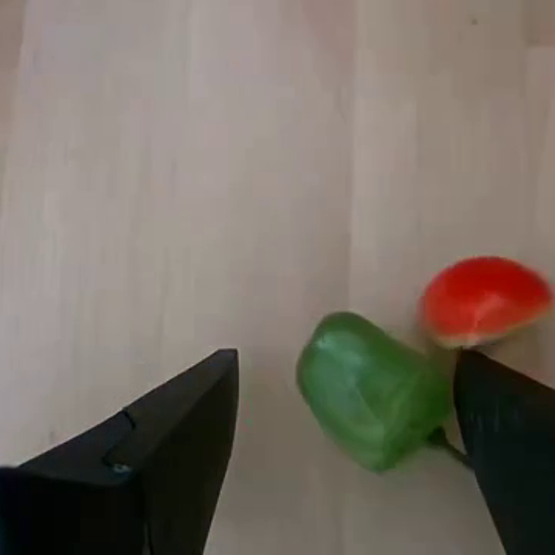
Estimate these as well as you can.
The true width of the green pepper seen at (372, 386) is 3.2 cm.
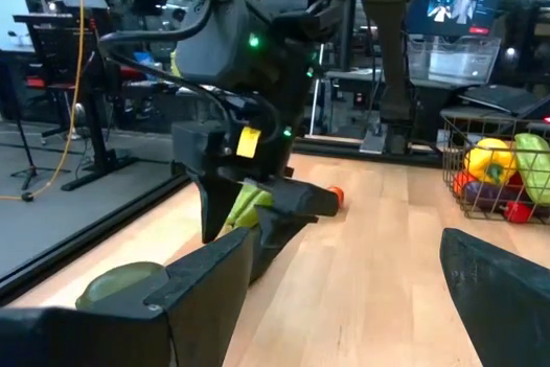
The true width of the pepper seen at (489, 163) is 7.5 cm.
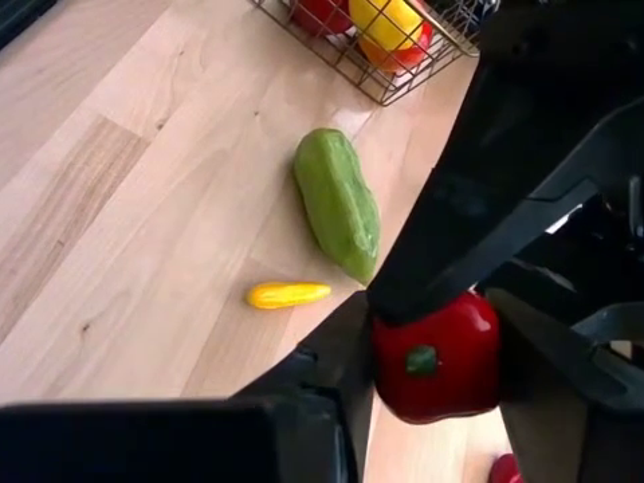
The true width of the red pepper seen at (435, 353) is 2.6 cm.
